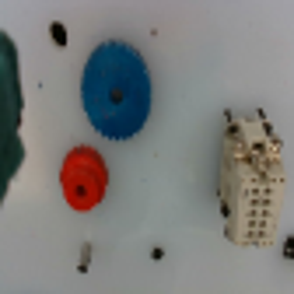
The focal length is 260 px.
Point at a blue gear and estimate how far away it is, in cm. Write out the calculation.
Position in the image: (117, 85)
Edge pixels: (115, 43), (115, 138)
Apparent size = 138 - 43 = 95 px
Real size: about 9.9 cm
Depth = focal length * real size / apparent size = 260 * 9.9 / 95 = 27.1 cm
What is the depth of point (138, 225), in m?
0.328
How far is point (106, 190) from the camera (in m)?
0.317
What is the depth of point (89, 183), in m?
0.284
